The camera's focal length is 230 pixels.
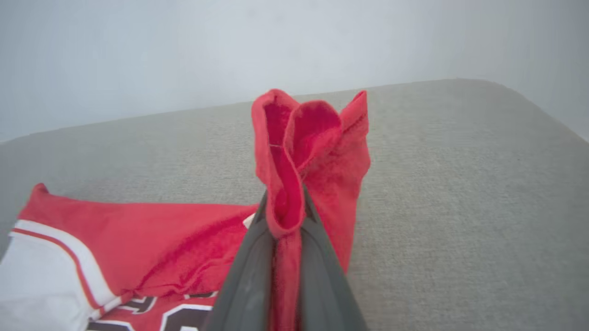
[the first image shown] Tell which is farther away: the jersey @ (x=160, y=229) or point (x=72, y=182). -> point (x=72, y=182)
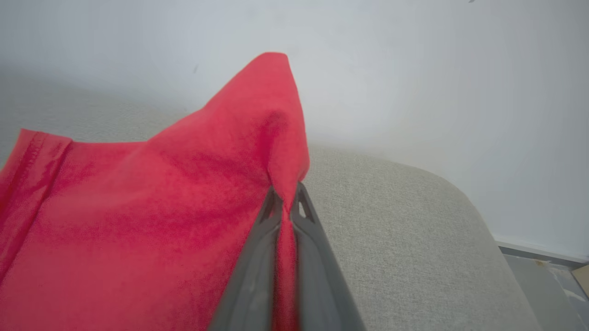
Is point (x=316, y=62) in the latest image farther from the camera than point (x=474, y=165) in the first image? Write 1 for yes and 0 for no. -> 1
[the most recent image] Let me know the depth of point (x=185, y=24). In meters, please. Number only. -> 0.346
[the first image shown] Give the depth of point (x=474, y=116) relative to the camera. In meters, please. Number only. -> 0.268
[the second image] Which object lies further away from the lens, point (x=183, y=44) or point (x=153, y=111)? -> point (x=183, y=44)
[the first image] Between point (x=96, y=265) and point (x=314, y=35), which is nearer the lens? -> point (x=96, y=265)
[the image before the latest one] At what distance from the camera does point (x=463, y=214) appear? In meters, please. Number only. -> 0.176
